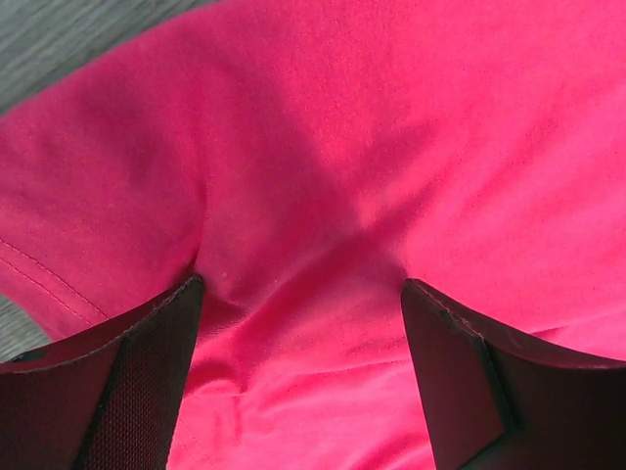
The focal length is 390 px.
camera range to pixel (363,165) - 0.131 m.
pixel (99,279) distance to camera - 0.145 m.
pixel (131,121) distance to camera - 0.119 m.
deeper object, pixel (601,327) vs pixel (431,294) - Pixel (601,327).
